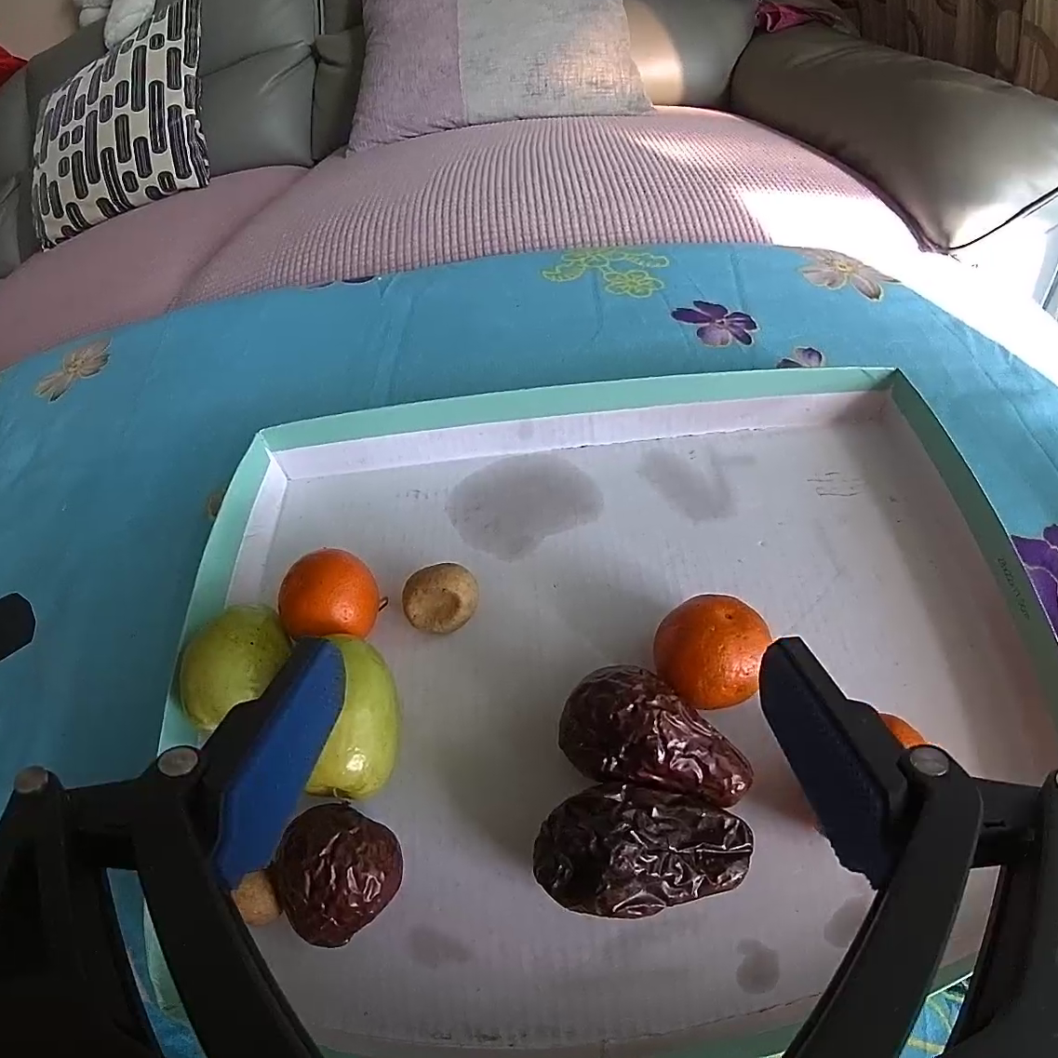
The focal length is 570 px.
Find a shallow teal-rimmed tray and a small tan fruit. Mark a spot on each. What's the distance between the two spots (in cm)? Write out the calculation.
Shallow teal-rimmed tray: at (580, 403), depth ≈ 23.0 cm
Small tan fruit: at (440, 595), depth ≈ 17.7 cm
Difference across the image ≈ 8.3 cm
Depth difference = 23.0 - 17.7 = 5.3 cm
Total distance = √(difference across the image² + depth difference²) = √(8.3² + 5.3²) = 9.8 cm
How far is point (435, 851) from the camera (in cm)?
14.1
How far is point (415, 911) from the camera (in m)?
0.129
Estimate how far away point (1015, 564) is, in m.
0.155
